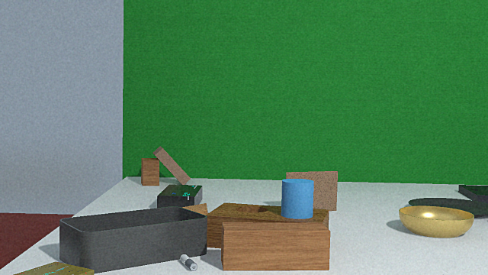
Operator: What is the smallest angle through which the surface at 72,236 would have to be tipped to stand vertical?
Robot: 0 deg.
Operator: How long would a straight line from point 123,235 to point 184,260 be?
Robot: 8.5cm.
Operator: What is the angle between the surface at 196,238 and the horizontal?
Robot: 90 deg.
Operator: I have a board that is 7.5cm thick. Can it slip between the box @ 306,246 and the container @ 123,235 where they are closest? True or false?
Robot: False.
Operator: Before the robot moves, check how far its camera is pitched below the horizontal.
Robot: 5 deg.
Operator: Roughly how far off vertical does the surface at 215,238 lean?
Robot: 0 deg.
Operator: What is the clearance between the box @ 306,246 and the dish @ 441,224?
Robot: 22.3cm.
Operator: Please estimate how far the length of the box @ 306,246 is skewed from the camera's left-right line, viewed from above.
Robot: 5 deg.
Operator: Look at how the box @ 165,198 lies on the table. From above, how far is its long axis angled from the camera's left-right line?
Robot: 88 deg.
